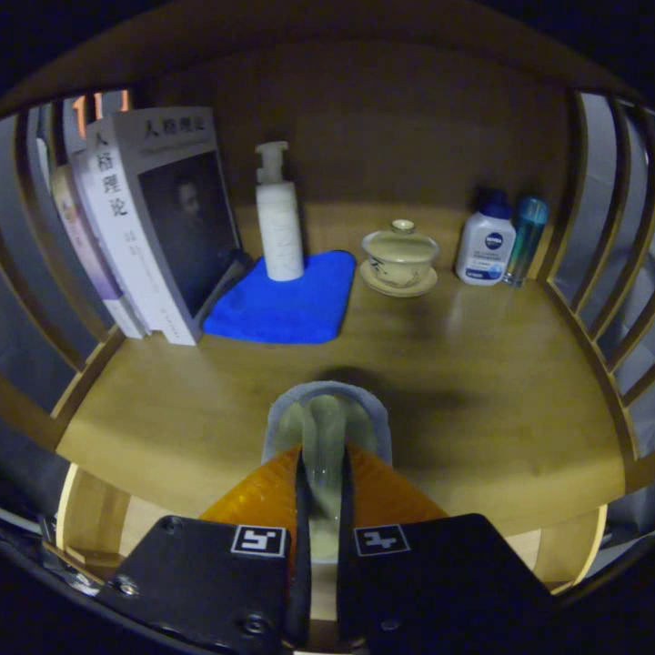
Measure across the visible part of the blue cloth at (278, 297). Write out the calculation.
Real size ≈ 12.9 cm
Edges: (222, 297), (347, 297)
Size in pixels = 347 − 222 = 125 px
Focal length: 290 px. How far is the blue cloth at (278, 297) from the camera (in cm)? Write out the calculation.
Distance = focal length × real size ÷ size in pixels = 290 × 12.9 ÷ 125 = 29.9 cm
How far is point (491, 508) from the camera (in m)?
0.137
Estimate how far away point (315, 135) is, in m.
0.245
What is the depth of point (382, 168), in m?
0.270
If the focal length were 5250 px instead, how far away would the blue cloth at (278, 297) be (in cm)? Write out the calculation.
Distance = focal length × real size ÷ size in pixels = 5250 × 12.9 ÷ 125 = 541.8 cm
